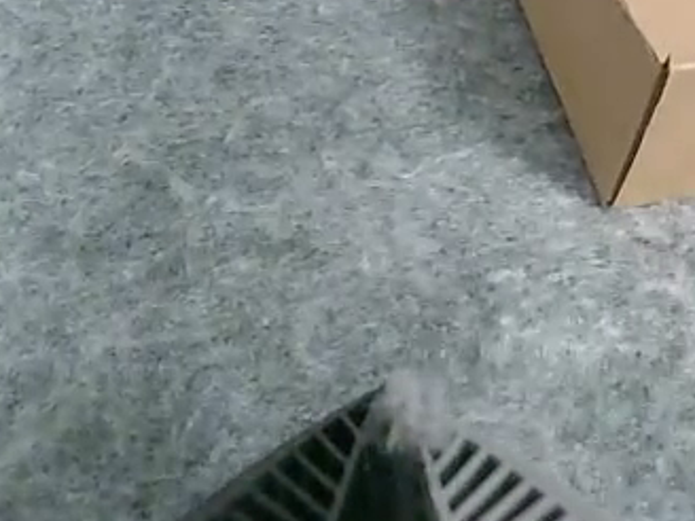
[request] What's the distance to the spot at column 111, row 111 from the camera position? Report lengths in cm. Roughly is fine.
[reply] 24 centimetres
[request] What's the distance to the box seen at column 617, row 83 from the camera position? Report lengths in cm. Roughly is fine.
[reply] 21 centimetres
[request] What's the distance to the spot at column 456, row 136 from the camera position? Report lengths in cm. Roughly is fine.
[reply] 24 centimetres
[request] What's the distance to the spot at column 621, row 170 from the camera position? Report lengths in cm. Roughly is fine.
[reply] 21 centimetres
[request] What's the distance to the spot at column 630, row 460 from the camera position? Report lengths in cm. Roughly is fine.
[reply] 19 centimetres
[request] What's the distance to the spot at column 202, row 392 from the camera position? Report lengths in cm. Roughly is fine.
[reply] 20 centimetres
